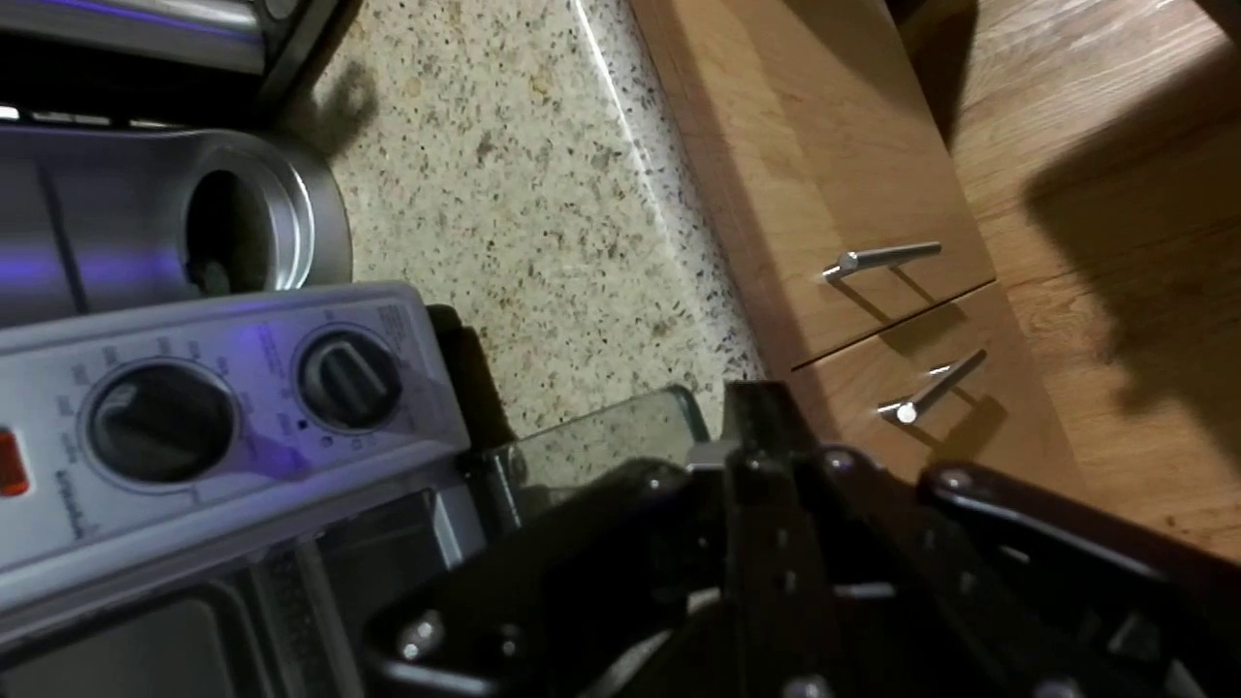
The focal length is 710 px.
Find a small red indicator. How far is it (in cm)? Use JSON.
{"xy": [13, 463], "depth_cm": 20.2}
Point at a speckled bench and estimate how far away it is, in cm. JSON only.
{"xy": [543, 224], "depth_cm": 30.5}
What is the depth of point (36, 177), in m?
0.35
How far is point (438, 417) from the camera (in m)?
0.29
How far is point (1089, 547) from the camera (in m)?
0.10
